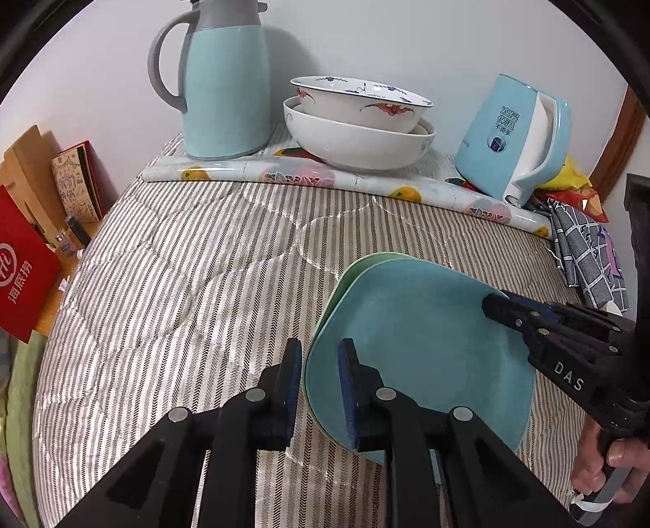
the striped quilted cover @ column 191, row 276 z-depth:
196 mm
camera-to-blue plate @ column 422, row 350 distance:
164 mm
range to the matte blue thermal jug @ column 226, row 78:
218 mm
camera-to-pixel column 220, row 311 distance:
180 mm
more distant: pixel column 183, row 309 or pixel column 204, row 156:
Pixel column 204, row 156
pixel column 393, row 71 or pixel column 254, row 179 farther away:
Pixel column 393, row 71
pixel column 175, row 326 depth from viewpoint:
167 mm
depth of pixel column 360, row 420:
68 mm
